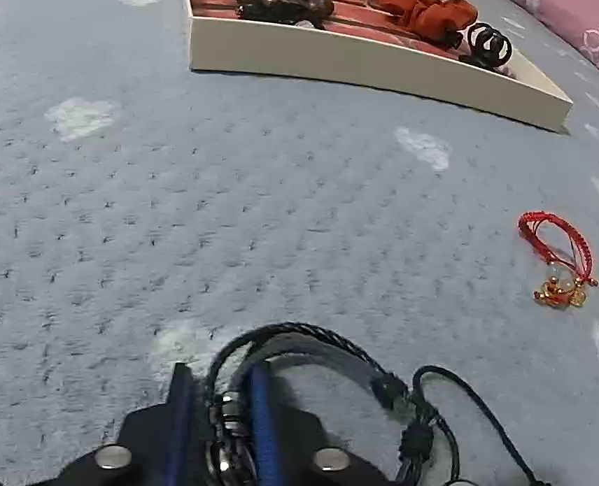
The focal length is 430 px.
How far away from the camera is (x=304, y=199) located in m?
0.184

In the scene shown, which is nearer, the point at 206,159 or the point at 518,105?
the point at 206,159

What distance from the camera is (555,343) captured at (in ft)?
0.549

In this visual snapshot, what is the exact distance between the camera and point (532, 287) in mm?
187

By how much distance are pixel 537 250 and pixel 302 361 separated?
5.91 inches

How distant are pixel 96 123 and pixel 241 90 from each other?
86 mm

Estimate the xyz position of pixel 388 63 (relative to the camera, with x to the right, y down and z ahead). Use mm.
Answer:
(62, -119, 268)

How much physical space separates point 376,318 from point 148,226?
9.0cm

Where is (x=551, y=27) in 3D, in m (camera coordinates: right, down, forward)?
(0.715, -0.586, 0.930)

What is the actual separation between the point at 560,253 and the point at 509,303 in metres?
0.070

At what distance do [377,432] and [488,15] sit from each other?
32.49 inches

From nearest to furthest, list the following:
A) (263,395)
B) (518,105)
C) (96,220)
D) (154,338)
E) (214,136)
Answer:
(263,395), (154,338), (96,220), (214,136), (518,105)

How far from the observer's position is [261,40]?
23.9 centimetres

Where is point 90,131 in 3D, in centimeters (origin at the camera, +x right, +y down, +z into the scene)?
(-9.8, -5.5, 18.6)

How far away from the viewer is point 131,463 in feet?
0.225

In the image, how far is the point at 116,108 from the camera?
202mm

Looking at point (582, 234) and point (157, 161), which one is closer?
point (157, 161)

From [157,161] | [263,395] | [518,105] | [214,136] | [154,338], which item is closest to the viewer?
[263,395]

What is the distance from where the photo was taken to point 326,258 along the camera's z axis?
6.49 inches

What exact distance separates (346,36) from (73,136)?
0.562 ft

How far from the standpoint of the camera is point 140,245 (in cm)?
14.9

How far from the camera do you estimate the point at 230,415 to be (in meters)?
0.107

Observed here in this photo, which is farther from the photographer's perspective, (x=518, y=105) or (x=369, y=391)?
(x=518, y=105)
